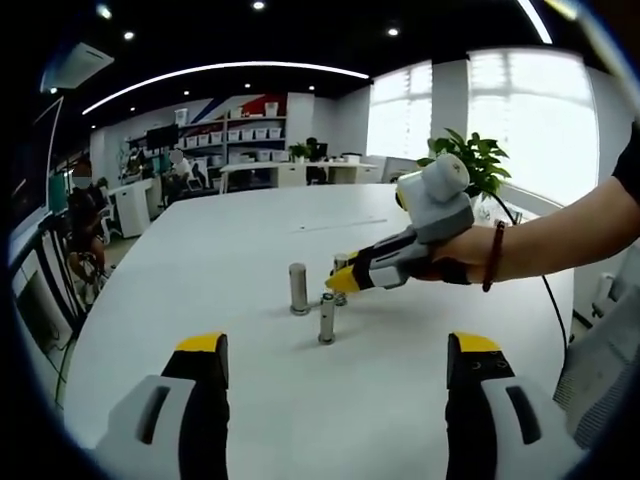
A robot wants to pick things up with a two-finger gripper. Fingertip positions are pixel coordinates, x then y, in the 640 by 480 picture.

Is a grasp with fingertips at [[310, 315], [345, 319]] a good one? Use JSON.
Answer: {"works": true}

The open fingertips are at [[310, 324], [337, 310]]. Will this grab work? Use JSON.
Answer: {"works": true}

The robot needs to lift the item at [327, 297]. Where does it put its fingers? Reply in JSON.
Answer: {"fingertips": [[317, 330], [335, 309]]}

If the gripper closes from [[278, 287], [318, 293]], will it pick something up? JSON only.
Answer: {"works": true}

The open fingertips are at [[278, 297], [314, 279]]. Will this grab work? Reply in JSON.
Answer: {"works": true}

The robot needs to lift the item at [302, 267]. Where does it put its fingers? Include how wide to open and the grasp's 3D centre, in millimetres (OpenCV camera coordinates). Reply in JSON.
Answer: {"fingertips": [[281, 289], [315, 288]], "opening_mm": 41, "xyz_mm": [-41, 54, 247]}

